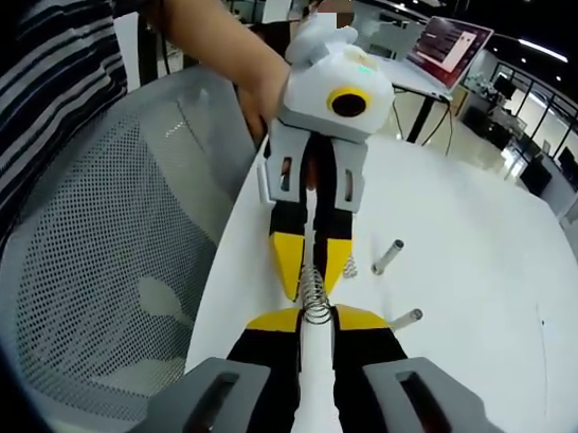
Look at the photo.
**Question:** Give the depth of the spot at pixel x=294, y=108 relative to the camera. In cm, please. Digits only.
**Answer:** 13

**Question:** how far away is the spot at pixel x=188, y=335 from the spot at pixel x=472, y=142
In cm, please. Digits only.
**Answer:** 457

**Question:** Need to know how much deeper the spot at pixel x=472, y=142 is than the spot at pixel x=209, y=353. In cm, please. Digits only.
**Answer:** 271

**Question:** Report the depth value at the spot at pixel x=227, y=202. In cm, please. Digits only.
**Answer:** 32

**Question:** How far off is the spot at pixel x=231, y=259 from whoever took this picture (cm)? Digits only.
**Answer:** 25

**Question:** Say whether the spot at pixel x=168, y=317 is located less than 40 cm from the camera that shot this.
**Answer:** yes

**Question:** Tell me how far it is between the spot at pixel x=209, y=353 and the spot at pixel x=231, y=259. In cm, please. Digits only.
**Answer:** 11

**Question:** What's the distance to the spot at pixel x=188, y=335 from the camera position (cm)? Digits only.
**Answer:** 22

